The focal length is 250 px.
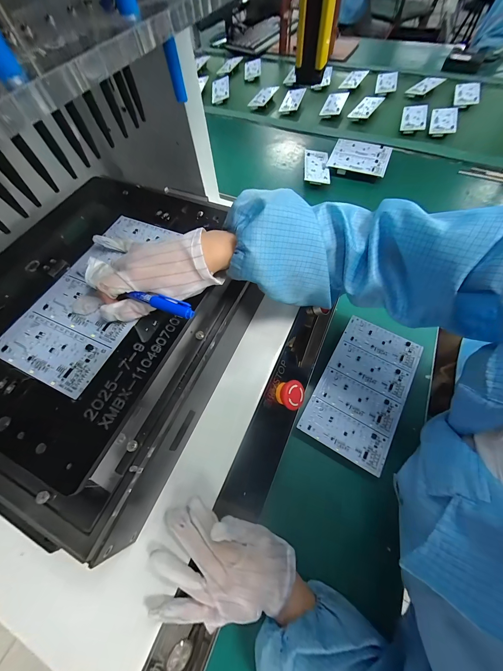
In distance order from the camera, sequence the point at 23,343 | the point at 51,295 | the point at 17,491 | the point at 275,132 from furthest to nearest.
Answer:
the point at 275,132 → the point at 51,295 → the point at 23,343 → the point at 17,491

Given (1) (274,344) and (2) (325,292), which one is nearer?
(2) (325,292)

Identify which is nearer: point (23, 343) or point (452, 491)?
point (452, 491)

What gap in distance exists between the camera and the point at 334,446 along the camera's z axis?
35.5 centimetres

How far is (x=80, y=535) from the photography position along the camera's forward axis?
0.207m

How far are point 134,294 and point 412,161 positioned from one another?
70.7 cm

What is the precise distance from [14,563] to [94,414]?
0.667 feet

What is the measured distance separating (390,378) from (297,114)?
0.858 m

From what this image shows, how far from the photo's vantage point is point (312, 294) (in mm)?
284

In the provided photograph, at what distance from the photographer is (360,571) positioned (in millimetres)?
308

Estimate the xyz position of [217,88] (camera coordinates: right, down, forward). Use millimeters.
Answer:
(-96, -707, 696)

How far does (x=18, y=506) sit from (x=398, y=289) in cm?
43.7

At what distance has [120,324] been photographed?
265 millimetres

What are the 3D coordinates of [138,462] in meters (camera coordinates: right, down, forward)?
(-0.106, 0.119, 0.232)

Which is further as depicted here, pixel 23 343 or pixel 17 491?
pixel 23 343

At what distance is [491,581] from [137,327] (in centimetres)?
33.0

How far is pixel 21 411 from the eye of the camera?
228 millimetres

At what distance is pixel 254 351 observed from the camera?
358 mm

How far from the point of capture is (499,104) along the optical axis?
77.6 cm

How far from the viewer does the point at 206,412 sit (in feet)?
1.055

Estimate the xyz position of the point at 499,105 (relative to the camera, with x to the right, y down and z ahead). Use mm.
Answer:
(808, -748, 783)

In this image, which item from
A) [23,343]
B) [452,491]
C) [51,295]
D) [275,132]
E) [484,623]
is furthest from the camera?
[275,132]

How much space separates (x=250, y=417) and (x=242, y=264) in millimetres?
196
